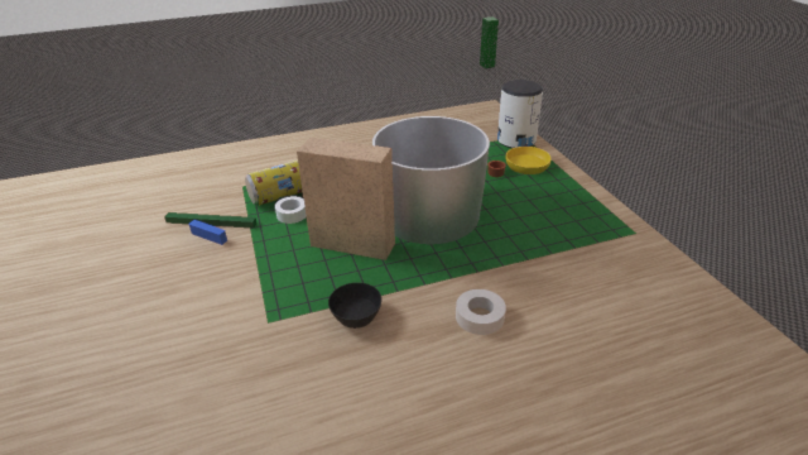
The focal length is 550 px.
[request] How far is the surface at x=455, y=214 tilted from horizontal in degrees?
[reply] 86
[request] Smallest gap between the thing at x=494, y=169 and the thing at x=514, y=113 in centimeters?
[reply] 8.2
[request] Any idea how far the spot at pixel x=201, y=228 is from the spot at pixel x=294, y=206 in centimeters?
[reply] 14.6
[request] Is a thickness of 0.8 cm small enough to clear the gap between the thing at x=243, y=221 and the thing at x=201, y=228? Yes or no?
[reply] Yes
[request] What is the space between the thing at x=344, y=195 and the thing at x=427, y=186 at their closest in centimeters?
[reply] 0.8
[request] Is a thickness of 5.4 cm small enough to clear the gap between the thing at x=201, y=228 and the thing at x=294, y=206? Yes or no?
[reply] Yes
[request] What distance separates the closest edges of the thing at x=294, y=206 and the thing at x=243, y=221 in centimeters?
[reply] 3.2
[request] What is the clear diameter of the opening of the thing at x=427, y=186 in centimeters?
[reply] 16.1
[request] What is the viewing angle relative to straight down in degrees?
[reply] 54
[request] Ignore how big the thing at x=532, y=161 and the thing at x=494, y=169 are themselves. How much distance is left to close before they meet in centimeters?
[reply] 1.1
